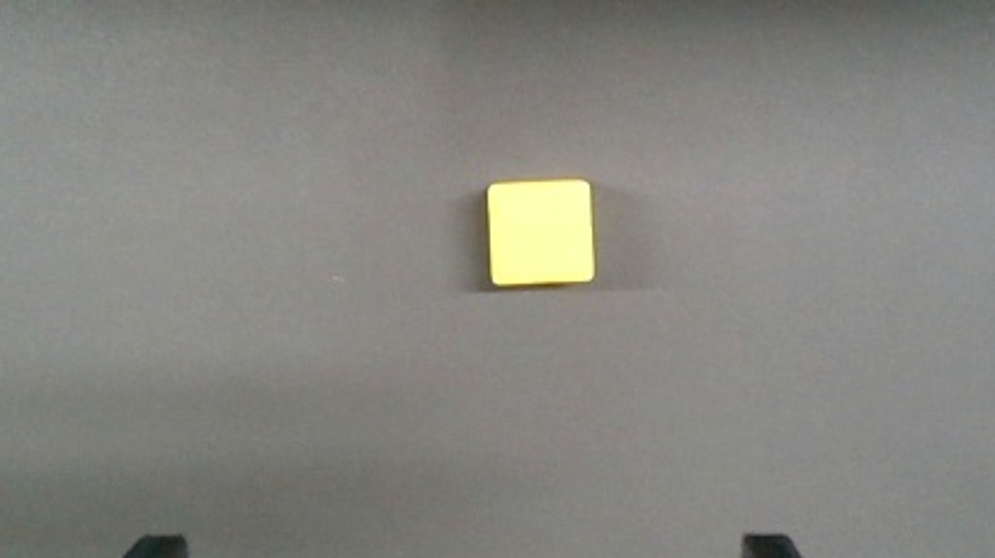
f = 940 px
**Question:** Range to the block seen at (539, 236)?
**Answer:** Its depth is about 46.4 centimetres.

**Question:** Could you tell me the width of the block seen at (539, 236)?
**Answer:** roughly 5.1 centimetres

